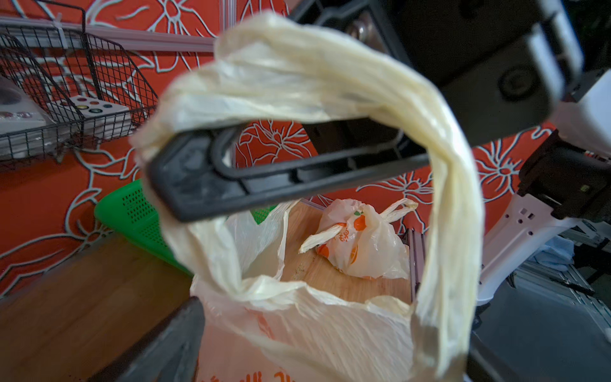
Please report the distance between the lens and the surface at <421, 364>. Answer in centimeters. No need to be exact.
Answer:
7
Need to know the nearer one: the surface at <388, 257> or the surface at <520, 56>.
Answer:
surface at <520, 56>
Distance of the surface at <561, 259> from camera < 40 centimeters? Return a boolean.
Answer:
False
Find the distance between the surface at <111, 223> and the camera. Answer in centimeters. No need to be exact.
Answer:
42
